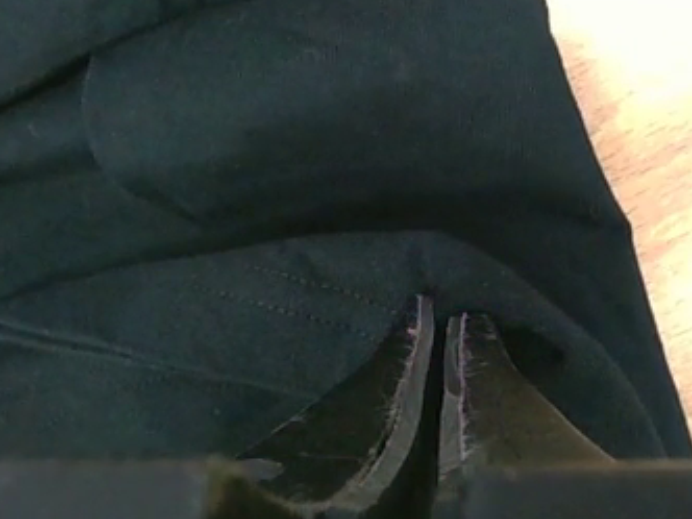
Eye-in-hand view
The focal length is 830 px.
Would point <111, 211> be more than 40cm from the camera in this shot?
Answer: no
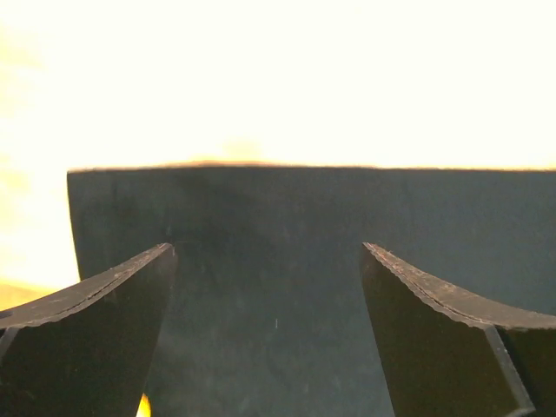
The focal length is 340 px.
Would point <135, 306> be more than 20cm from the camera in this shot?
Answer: no
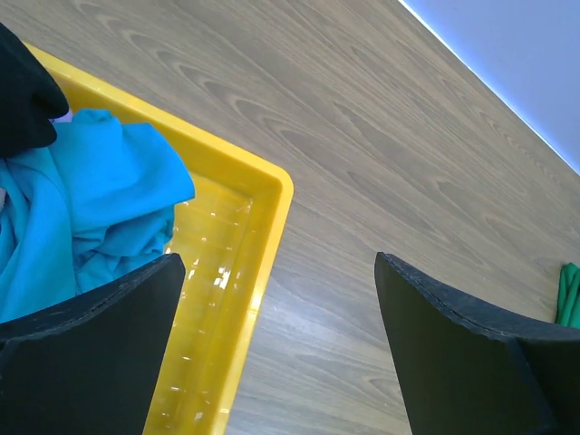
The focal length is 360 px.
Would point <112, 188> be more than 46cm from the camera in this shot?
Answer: no
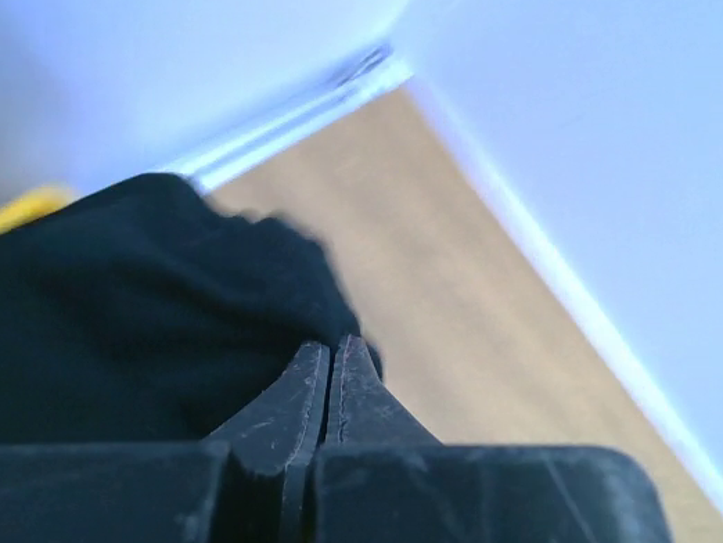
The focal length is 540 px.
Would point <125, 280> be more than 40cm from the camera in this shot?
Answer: no
